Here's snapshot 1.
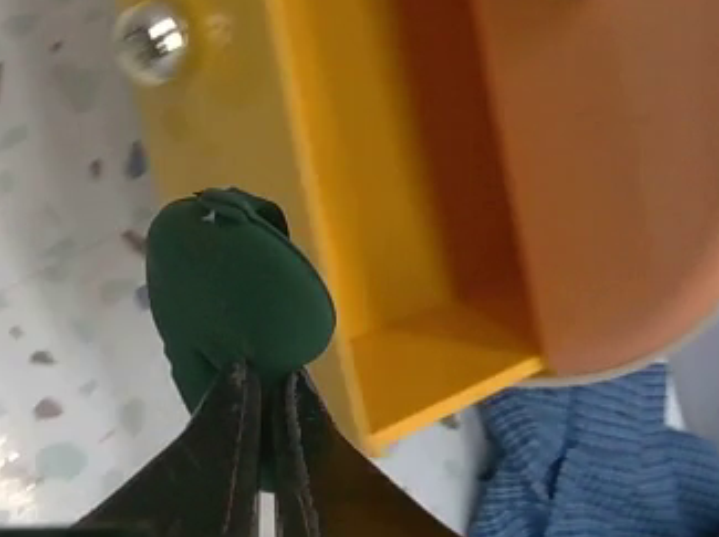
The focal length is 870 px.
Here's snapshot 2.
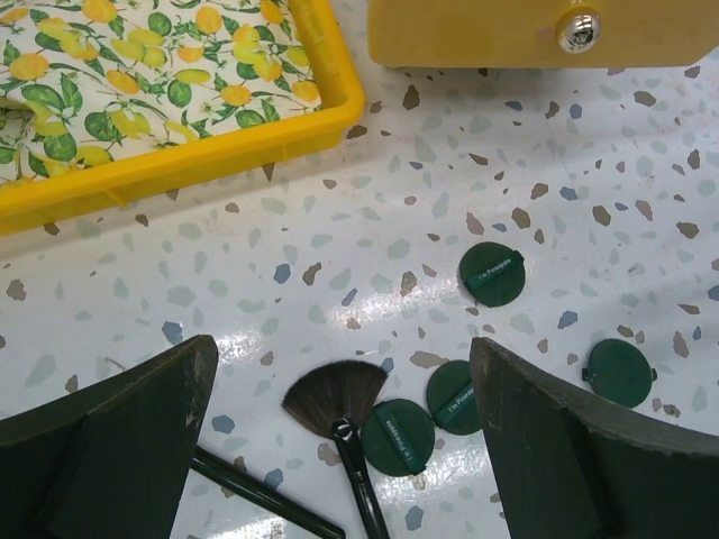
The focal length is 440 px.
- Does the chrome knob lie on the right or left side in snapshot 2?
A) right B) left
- A) right
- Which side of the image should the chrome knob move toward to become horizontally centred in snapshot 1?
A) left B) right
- B) right
